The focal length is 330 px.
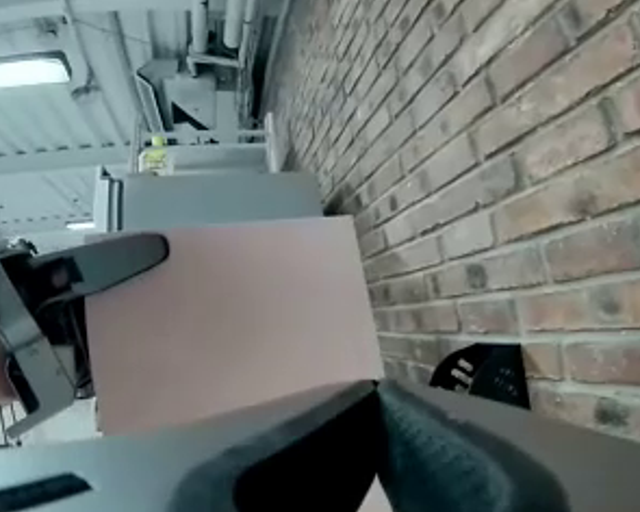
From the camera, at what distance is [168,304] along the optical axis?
9.97 inches

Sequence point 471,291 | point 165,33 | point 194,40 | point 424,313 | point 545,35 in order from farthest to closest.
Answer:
point 165,33, point 194,40, point 424,313, point 471,291, point 545,35

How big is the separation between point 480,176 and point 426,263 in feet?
0.639

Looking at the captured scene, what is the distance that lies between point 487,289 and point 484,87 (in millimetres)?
276

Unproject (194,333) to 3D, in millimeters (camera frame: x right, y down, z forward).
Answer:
(-99, 61, 256)

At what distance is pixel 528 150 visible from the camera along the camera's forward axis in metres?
0.315

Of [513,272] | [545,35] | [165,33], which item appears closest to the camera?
[545,35]

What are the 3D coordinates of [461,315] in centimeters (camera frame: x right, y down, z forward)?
(21.6, 9.7, 47.7)

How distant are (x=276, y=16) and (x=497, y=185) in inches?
68.09

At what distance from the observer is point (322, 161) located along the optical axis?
1023 millimetres

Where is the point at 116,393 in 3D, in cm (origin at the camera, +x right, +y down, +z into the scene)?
(-15.9, 10.7, 23.3)

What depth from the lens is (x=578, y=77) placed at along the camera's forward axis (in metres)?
0.235

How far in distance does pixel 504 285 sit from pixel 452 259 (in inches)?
4.23

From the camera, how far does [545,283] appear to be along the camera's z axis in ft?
1.047

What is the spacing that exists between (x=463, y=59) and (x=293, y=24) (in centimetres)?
116.7

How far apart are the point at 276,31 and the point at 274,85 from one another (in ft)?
1.028

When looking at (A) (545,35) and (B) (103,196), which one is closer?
(A) (545,35)

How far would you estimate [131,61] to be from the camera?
193.9 centimetres

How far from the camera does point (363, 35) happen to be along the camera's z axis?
658 millimetres

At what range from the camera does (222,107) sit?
2083mm

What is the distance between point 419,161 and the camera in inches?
20.74

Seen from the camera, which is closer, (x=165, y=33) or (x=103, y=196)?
(x=103, y=196)
